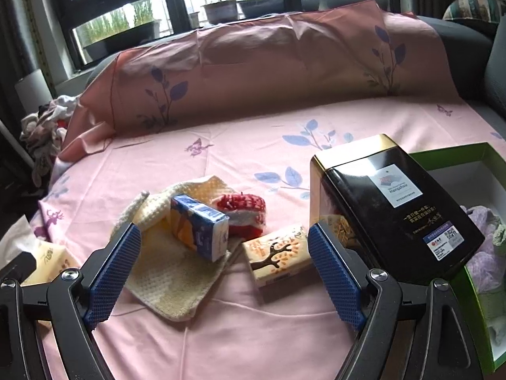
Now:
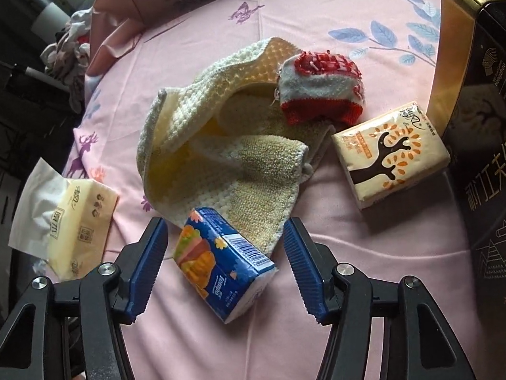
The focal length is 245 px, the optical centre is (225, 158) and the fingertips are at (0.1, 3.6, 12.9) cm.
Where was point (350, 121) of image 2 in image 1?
[253, 236]
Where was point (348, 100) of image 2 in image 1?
[251, 225]
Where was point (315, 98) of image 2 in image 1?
[229, 224]
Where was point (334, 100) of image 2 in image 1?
[241, 226]
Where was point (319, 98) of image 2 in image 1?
[231, 225]
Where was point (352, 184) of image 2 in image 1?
[252, 271]
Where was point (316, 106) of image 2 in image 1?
[230, 228]
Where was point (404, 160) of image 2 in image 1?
[286, 257]
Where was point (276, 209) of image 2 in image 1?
[201, 284]
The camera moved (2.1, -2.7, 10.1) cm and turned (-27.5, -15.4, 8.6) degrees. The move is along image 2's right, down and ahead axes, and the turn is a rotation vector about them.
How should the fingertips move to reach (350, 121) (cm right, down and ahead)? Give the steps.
In image 1: (253, 236)
Lens distortion: too large to triangulate
Depth by eye ≈ 15.9 cm
Right of the camera ≈ 9.1 cm
Down from the camera ≈ -2.7 cm
Offset = (right, down, depth) - fingertips = (9.1, -2.7, 15.9) - (0.1, 3.6, 12.9) = (9.0, -6.3, 3.0) cm
If I closed now, would that point be between the fingertips? no
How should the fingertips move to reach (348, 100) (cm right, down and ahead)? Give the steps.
In image 1: (251, 225)
Lens distortion: too large to triangulate
Depth by eye ≈ 15.5 cm
Right of the camera ≈ 8.8 cm
Down from the camera ≈ -4.1 cm
Offset = (right, down, depth) - fingertips = (8.8, -4.1, 15.5) - (0.1, 3.6, 12.9) = (8.7, -7.7, 2.6) cm
If I closed now, would that point be between the fingertips? no
